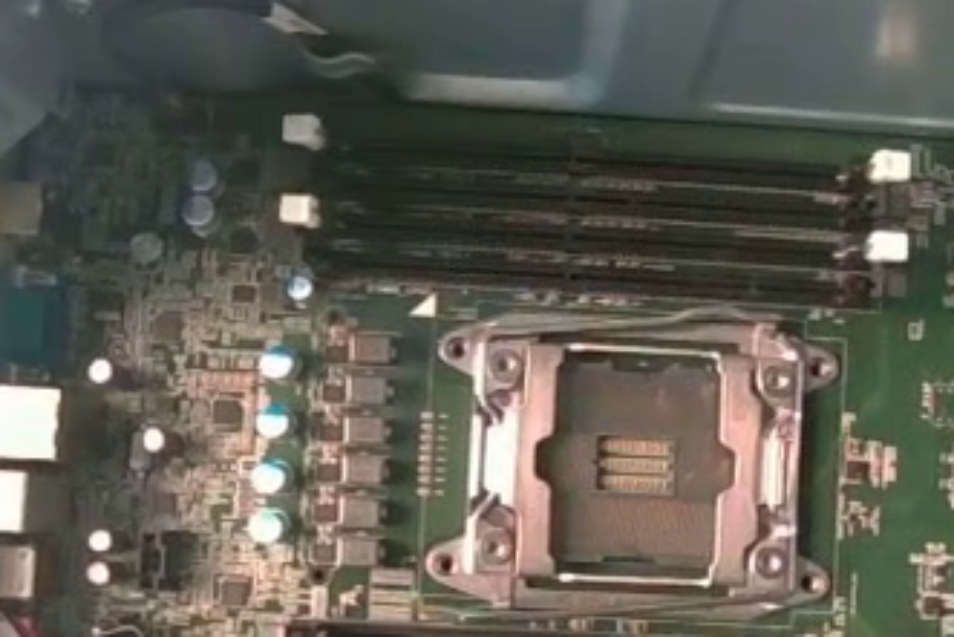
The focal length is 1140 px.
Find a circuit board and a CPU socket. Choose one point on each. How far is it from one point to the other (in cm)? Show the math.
Circuit board: pixel (563, 485), depth ≈ 29.2 cm
CPU socket: pixel (632, 442), depth ≈ 29.3 cm
Difference across the image ≈ 2.1 cm
Depth difference = 29.3 - 29.2 = 0.1 cm
Straight-line distance = sqrt(difference across the image^2 + depth difference^2) = sqrt(2.1^2 + 0.1^2) = 2.1 cm
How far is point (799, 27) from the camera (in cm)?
24.4
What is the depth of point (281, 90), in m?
0.292
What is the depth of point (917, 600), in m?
0.296
